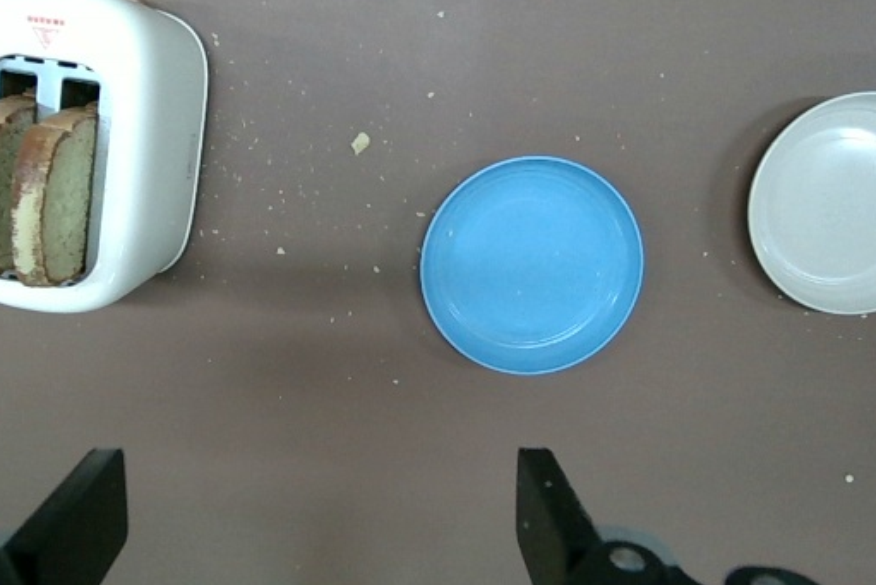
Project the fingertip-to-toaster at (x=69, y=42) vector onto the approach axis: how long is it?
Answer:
around 27.6cm
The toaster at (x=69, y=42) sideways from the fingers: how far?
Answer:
left: 18.1cm
